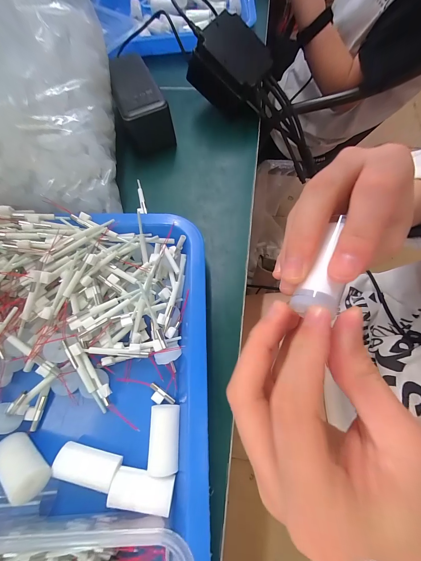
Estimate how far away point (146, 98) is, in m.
0.26
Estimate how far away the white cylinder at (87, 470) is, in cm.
15.6
